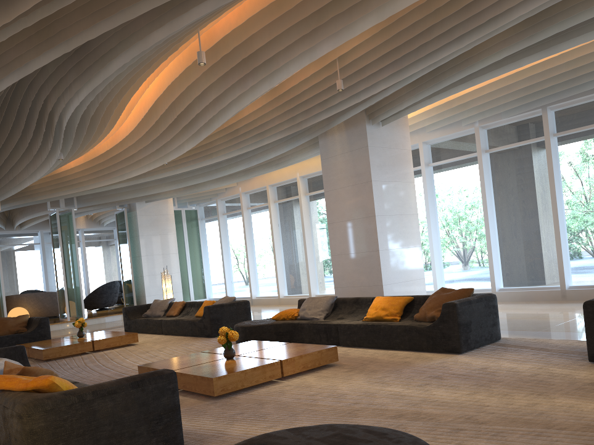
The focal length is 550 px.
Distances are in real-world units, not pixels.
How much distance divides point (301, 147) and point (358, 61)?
15.1 ft

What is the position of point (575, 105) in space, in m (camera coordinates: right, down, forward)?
(4.92, -2.07, 9.62)

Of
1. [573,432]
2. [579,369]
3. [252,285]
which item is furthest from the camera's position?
[252,285]

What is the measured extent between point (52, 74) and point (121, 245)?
436 inches

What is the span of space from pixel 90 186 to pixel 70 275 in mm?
4069

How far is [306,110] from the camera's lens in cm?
930

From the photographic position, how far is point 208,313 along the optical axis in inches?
381

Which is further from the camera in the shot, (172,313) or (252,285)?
(252,285)

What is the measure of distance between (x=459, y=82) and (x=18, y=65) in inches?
230

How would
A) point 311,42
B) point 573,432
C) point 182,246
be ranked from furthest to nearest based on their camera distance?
point 182,246 → point 311,42 → point 573,432

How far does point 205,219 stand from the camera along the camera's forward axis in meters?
19.0

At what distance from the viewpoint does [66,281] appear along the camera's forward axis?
54.6ft

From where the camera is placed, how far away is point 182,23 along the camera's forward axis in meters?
5.29

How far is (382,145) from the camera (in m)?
10.1

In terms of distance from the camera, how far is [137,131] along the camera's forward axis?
10666 millimetres

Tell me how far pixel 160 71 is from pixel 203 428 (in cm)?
532

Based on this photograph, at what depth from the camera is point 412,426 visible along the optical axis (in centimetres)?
360

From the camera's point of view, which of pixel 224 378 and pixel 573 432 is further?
pixel 224 378

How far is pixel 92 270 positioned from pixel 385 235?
17.3 m

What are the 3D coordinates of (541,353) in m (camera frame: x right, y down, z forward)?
(2.49, 1.34, 5.41)

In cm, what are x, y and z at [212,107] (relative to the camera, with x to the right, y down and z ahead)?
(-130, -176, 863)

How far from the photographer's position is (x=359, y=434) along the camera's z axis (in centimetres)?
261

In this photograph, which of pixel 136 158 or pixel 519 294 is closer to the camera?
pixel 519 294
